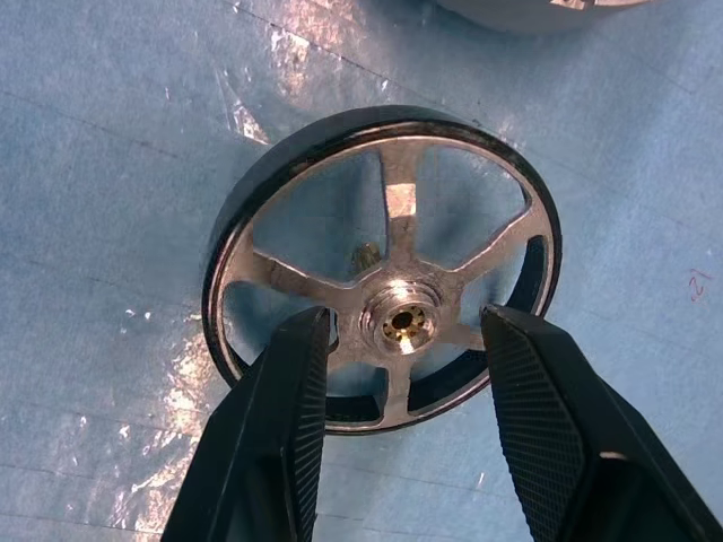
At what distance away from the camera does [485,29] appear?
104 millimetres

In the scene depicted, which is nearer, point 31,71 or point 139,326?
point 31,71

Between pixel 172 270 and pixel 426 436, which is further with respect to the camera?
pixel 426 436

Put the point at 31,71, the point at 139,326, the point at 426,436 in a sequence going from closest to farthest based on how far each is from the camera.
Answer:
the point at 31,71, the point at 139,326, the point at 426,436

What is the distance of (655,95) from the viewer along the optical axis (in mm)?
121

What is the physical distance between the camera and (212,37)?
0.305 ft

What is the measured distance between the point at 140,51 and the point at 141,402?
0.09m

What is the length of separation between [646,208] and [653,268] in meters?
0.02

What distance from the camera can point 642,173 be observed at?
0.13 m

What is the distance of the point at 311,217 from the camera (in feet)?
0.36

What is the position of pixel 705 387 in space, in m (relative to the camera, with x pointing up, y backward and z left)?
(-0.045, -0.172, -0.135)

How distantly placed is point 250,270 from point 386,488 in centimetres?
10.1

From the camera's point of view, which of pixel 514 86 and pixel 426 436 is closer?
pixel 514 86

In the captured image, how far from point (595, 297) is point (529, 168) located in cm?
7.0

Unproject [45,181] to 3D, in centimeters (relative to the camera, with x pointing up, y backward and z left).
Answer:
(1.9, -9.4, 6.7)

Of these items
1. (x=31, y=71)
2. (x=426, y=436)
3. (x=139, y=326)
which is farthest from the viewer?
(x=426, y=436)

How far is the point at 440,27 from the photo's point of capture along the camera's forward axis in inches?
4.03

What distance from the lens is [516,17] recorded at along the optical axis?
0.09 meters

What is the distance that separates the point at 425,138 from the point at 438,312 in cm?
3.8

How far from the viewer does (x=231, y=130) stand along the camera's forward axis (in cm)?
10.0

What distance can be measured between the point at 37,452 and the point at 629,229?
17.7 centimetres

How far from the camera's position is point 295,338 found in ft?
0.26

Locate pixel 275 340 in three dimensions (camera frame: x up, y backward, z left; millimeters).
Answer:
(-12, -78, 14)
